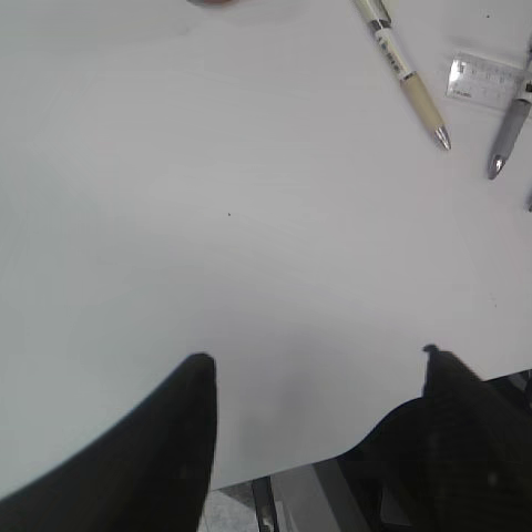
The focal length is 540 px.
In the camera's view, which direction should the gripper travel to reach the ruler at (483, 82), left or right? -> right
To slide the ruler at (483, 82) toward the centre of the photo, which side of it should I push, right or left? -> right
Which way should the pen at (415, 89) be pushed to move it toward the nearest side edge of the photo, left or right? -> right
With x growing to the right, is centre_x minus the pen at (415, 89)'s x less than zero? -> yes
